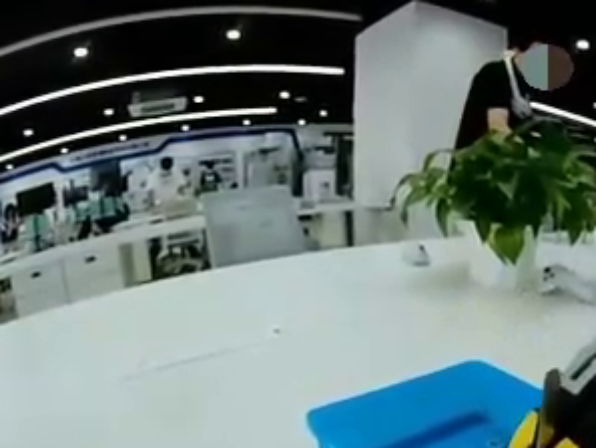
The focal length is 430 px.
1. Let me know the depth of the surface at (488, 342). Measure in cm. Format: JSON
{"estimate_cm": 48.4}
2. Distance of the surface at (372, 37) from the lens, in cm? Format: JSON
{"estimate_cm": 344.6}
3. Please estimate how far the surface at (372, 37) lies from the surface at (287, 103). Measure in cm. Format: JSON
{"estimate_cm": 212.1}
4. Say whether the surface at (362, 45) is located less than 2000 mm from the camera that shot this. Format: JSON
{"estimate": false}
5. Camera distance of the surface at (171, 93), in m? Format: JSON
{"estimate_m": 5.273}
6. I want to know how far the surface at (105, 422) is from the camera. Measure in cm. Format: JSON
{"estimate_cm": 39.0}
